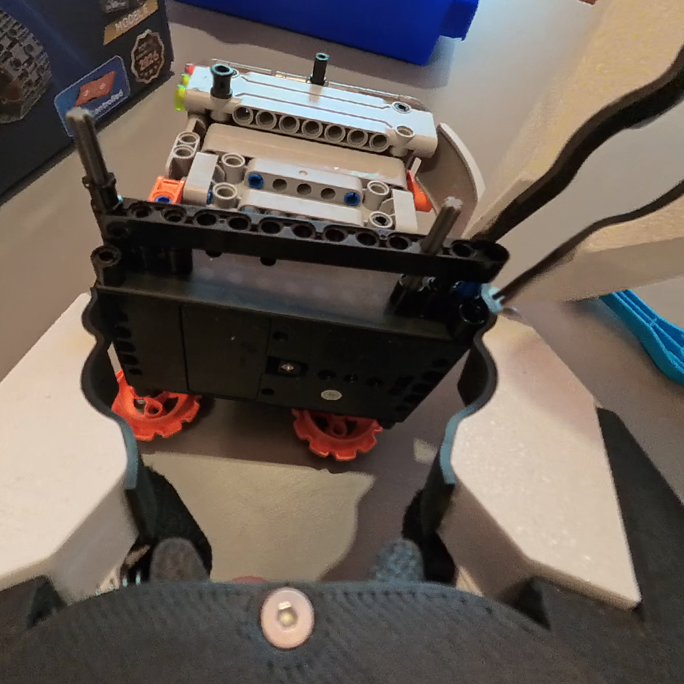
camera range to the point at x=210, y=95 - 133 millimetres
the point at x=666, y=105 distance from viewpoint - 93 millimetres
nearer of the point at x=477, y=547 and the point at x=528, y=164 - the point at x=477, y=547
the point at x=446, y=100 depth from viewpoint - 320 millimetres
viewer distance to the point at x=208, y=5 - 313 millimetres
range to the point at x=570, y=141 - 94 millimetres
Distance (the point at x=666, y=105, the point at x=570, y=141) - 19 millimetres
